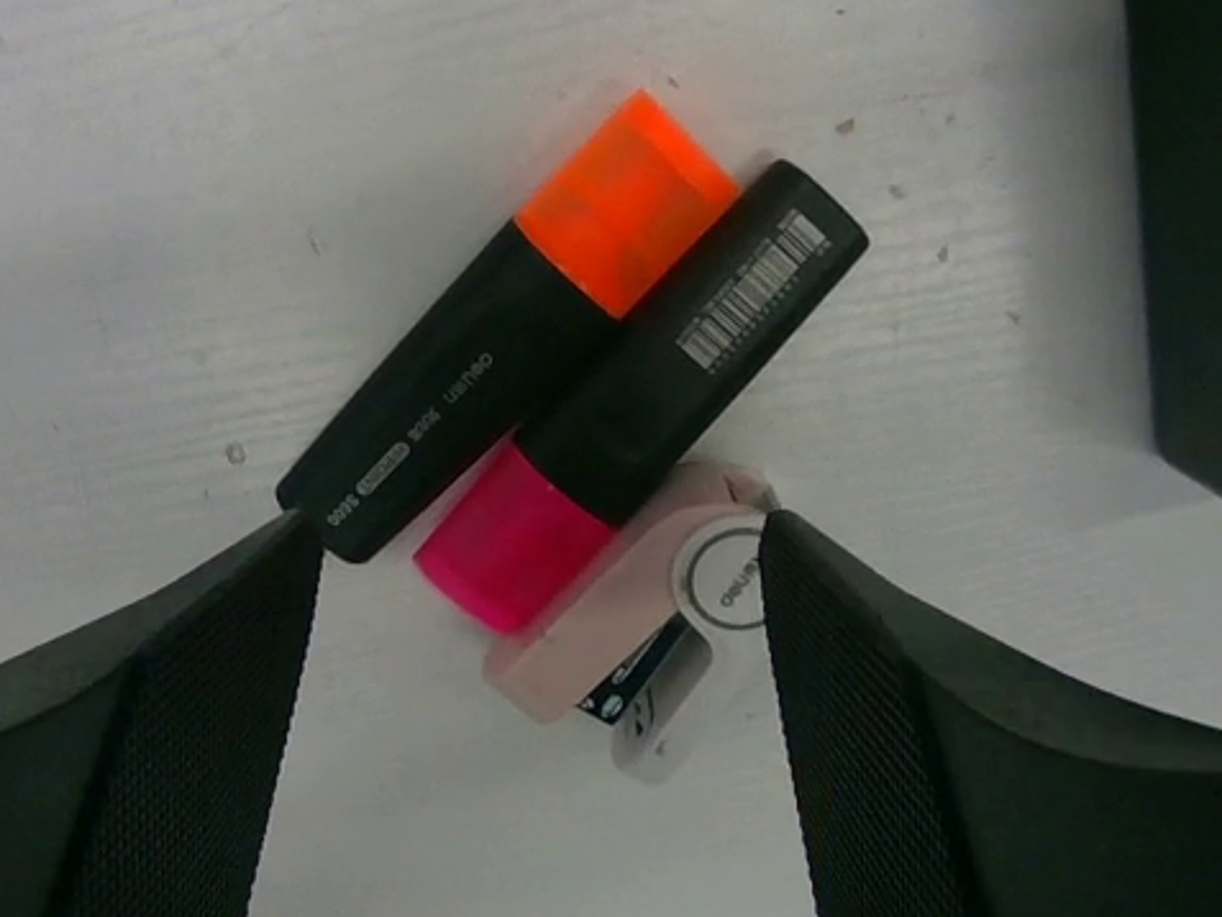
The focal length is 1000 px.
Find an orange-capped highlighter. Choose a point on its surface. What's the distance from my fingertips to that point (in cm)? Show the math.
Where the fingertips would meet: pixel (526, 582), depth ≈ 14.8 cm
Orange-capped highlighter: pixel (523, 321), depth ≈ 17.9 cm
Ahead = object depth − fingertip depth = 17.9 − 14.8 = 3.1 cm
Right of the fingertips ≈ -0.2 cm
Down from the fingertips ≈ -4.2 cm
Total distance = √(ahead² + right² + down²) = √(3.1² + (-0.2)² + (-4.2)²) = 5.2 cm
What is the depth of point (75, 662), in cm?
9.2
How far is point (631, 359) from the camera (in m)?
0.184
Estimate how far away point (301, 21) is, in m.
0.176
